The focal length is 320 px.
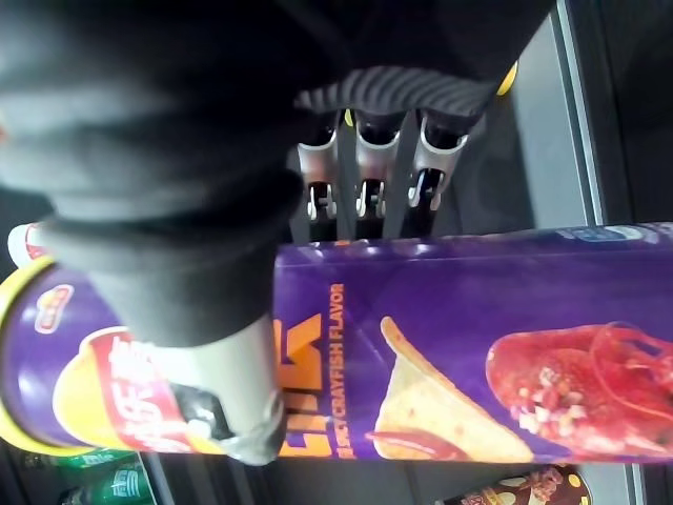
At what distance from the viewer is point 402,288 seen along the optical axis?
0.092m

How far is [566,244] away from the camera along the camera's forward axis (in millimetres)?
94

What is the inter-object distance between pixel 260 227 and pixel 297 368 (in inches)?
2.07

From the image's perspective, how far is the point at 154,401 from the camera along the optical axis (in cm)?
9.6

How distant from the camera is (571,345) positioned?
8.2cm

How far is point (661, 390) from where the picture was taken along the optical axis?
0.256ft

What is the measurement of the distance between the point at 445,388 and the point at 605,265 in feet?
0.184

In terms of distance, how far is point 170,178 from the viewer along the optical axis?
0.042 metres

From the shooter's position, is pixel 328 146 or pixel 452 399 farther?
pixel 328 146

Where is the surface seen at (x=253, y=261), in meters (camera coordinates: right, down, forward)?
(-0.013, 0.000, 0.056)

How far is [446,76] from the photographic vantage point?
0.203ft

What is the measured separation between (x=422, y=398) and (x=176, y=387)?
0.062m

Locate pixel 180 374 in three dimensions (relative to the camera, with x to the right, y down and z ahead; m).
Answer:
(-0.030, 0.022, 0.064)

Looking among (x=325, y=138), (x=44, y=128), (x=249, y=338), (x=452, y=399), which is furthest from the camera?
(x=325, y=138)

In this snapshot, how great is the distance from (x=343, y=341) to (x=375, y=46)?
6.9 cm

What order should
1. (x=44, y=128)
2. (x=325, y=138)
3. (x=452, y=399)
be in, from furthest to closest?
(x=325, y=138) > (x=452, y=399) > (x=44, y=128)

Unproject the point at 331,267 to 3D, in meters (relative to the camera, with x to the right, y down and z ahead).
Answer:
(0.001, 0.001, 0.098)

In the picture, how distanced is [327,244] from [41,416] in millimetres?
110

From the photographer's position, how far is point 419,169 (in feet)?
0.447

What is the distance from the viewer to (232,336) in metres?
0.060

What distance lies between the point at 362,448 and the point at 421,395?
0.024 metres

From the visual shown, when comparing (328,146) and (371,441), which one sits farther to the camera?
(328,146)

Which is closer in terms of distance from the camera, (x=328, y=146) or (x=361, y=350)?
(x=361, y=350)
